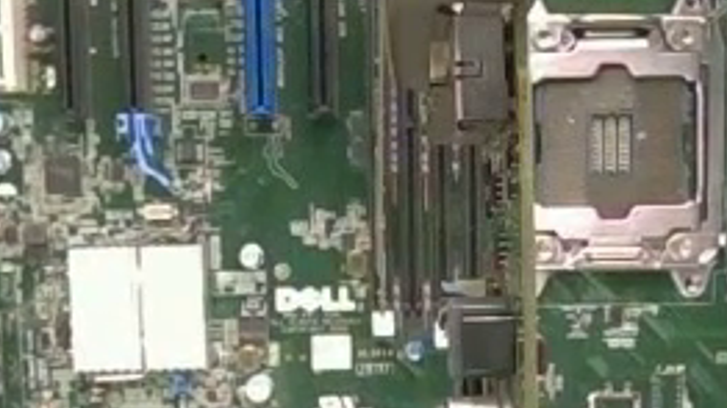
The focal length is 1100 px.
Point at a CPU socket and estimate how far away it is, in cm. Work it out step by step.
Location: (625, 90)
Edge pixels: (623, 15), (634, 270)
Apparent size = √((634 - 623)² + (270 - 15)²) = 255 px
Actual size ≈ 8.4 cm
Depth = focal length · actual size / apparent size = 1100 · 8.4 / 255 = 36.2 cm
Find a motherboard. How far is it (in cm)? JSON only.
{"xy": [217, 242], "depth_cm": 36.5}
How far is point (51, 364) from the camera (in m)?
0.37
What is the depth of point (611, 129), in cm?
36.3
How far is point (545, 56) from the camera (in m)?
0.36
